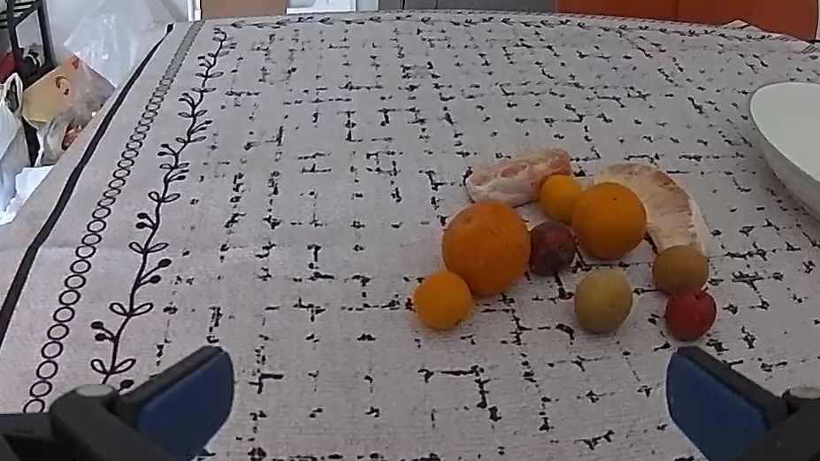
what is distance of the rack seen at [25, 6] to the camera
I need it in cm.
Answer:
150.0
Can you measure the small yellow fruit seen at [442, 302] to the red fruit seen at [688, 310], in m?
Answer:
0.110
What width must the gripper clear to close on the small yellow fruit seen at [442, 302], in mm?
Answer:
25
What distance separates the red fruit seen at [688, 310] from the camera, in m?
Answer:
0.280
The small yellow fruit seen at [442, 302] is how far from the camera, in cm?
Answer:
27.5
